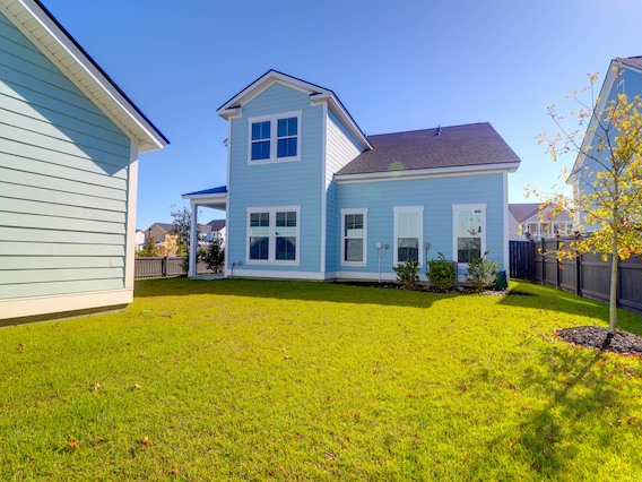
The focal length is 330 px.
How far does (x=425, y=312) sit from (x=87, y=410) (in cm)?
573

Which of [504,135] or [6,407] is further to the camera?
[504,135]

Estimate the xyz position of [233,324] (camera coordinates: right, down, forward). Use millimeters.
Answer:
(-1515, 1437, 5670)

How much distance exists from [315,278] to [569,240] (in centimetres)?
775

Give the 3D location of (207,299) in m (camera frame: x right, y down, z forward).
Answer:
(-2.85, 1.46, 8.23)

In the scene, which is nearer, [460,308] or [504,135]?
[460,308]

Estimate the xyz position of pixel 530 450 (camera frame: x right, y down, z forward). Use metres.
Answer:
(1.47, 1.47, 2.27)

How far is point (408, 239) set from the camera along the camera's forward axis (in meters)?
11.5

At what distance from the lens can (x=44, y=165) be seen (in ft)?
18.0

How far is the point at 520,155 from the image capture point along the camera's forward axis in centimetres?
1038

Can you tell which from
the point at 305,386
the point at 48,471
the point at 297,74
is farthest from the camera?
the point at 297,74

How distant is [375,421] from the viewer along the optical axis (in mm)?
2607

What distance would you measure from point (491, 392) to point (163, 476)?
2.82 meters

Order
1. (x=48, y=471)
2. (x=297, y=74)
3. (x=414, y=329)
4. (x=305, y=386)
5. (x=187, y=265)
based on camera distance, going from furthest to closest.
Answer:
(x=187, y=265) > (x=297, y=74) > (x=414, y=329) > (x=305, y=386) > (x=48, y=471)

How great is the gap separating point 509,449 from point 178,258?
16.6 metres

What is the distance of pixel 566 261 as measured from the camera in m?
9.86

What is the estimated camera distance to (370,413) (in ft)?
8.94

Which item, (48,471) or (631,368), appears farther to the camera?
(631,368)

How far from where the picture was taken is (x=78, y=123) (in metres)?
6.03

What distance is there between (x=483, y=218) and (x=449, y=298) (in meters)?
3.44

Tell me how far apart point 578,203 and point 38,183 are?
858cm

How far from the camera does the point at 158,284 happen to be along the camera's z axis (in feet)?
38.5

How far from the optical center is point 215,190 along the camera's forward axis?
45.4 ft
